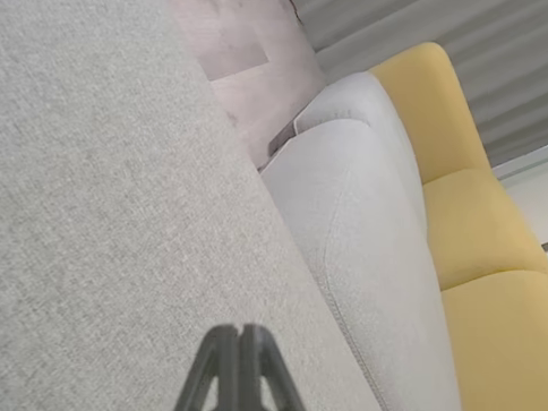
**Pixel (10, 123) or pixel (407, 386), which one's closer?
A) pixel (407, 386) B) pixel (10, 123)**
B

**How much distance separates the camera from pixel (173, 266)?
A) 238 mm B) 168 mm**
A

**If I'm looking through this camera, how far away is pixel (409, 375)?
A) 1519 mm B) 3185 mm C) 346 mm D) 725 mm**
D

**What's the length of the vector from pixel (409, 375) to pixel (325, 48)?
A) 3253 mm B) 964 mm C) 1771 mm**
A

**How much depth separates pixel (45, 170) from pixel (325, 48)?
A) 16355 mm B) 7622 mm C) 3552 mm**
C

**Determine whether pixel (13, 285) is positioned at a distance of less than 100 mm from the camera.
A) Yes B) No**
B

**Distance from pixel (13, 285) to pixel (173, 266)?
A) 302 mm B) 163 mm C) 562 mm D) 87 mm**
D

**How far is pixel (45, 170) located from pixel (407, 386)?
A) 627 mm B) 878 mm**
A

